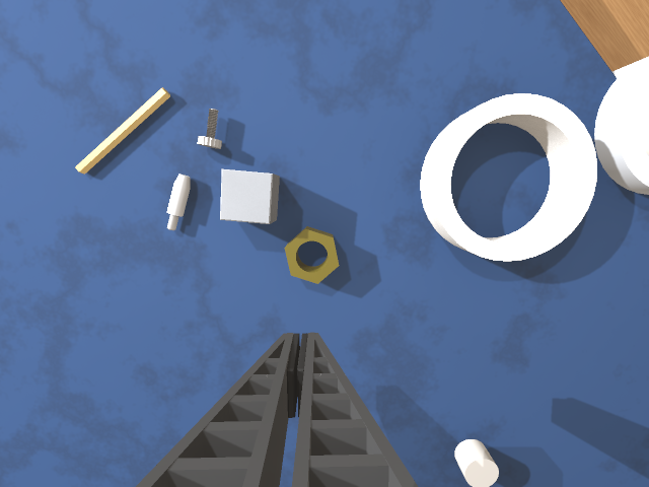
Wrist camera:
the cube at x=248, y=196 distance from lens (centimeters) ... 19
the spot at pixel x=533, y=168 depth from viewpoint (centimeters) ... 21
estimated depth of the bolt at x=211, y=132 (centimeters) ... 20
the cap at x=476, y=464 z-depth (centimeters) ... 23
the plug at x=177, y=200 distance from lens (centimeters) ... 21
shallower of the spot at pixel x=110, y=95 and the spot at pixel x=521, y=407 ... spot at pixel x=110, y=95
Euclidean the nut at x=305, y=269–the bolt at x=211, y=132 (centimeters) ... 11
